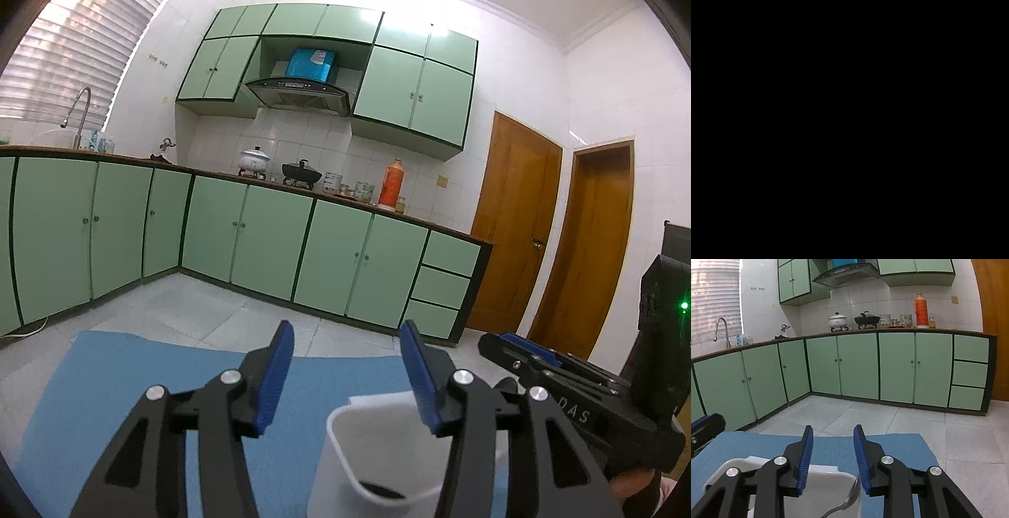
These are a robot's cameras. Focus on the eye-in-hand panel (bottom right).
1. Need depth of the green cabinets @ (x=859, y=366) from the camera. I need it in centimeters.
174 centimeters
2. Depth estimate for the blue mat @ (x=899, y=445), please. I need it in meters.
0.34 meters
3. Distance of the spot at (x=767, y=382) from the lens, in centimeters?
153 centimeters
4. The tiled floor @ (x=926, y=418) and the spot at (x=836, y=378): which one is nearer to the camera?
The tiled floor @ (x=926, y=418)
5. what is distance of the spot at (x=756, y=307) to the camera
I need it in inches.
70 inches
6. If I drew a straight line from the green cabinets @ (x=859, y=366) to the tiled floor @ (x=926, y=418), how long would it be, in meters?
0.87 meters
